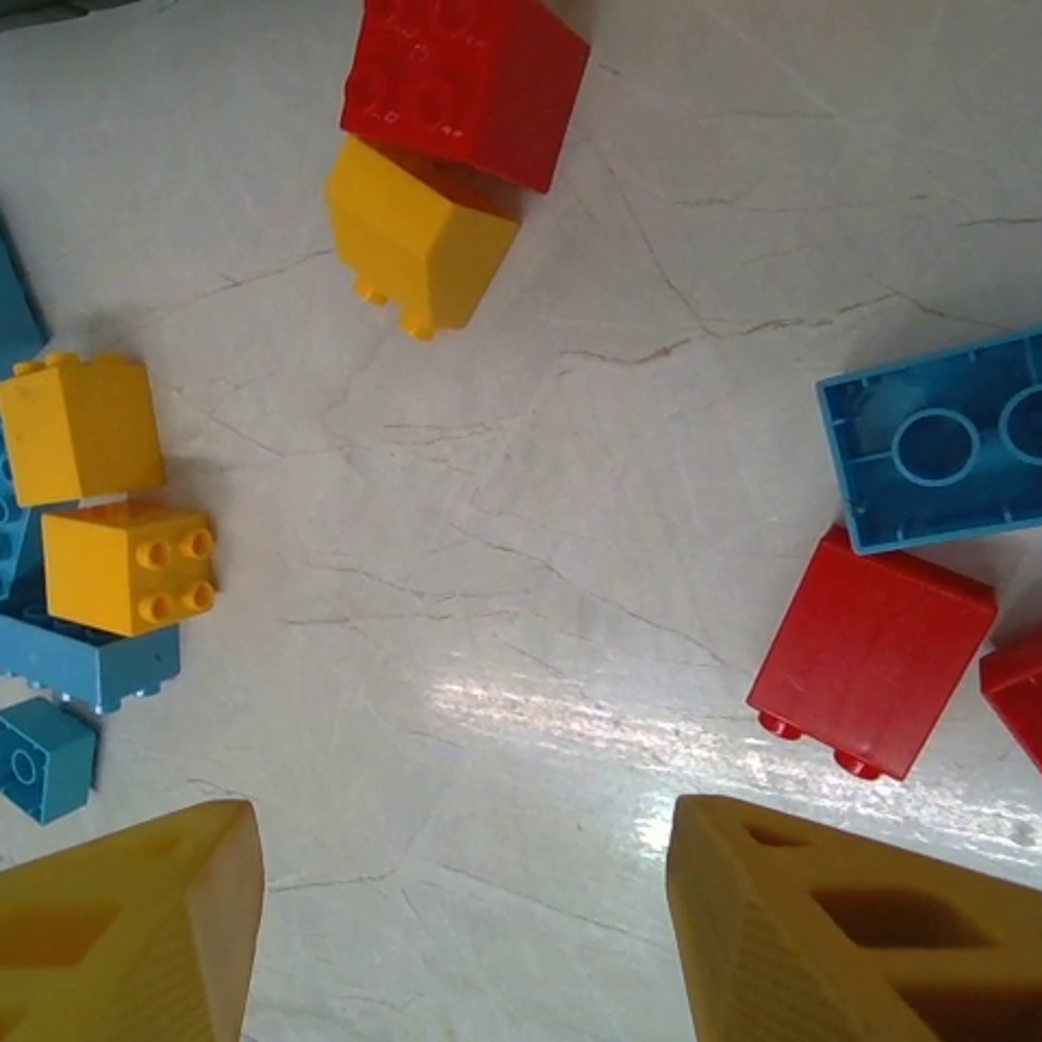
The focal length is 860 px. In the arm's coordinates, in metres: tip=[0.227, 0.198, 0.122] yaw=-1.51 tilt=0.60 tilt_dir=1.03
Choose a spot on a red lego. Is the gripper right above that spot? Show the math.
Red lego: at (461, 81)
Where the gripper would land: (709, 621)
Gap right in the picture ≈ -0.038 m
Gap up in the picture ≈ 0.107 m
Picture right, in the arm's axes = (cos(yaw), sin(yaw)) = (cos(-1.51), sin(-1.51)) = (0.061, -0.998)
Picture up, in the arm's axes = (-sin(yaw), cos(yaw)) = (0.998, 0.061)
Move = gap right · picture right + gap up · picture up = -0.038 · (0.061, -0.998) + 0.107 · (0.998, 0.061) = (0.104, 0.044) m
Goal = tip + move = (0.227, 0.198) + (0.104, 0.044) = (0.331, 0.242) m
Distance to move = √(0.104² + 0.044²) = 0.113 m
Lined up (within 0.02 m)? 0.113 ≥ 0.02, so no
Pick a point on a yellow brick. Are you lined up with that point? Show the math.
Yellow brick: at (79, 417)
Where the gripper would land: (709, 621)
Gap right in the picture ≈ -0.174 m
Gap up in the picture ≈ 0.046 m
Picture right, in the arm's axes = (cos(yaw), sin(yaw)) = (cos(-1.51), sin(-1.51)) = (0.061, -0.998)
Picture up, in the arm's axes = (-sin(yaw), cos(yaw)) = (0.998, 0.061)
Move = gap right · picture right + gap up · picture up = -0.174 · (0.061, -0.998) + 0.046 · (0.998, 0.061) = (0.035, 0.176) m
Goal = tip + move = (0.227, 0.198) + (0.035, 0.176) = (0.262, 0.374) m
Distance to move = √(0.035² + 0.176²) = 0.179 m
Lined up (within 0.02 m)? 0.179 ≥ 0.02, so no
